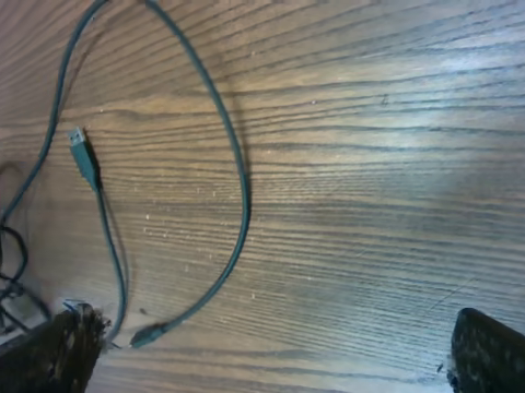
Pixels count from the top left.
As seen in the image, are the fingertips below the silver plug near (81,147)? Yes.
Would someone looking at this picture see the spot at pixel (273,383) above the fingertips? No.
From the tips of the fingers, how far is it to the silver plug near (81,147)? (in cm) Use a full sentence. The silver plug near (81,147) is located 24.5 centimetres from the end effector's fingertips.
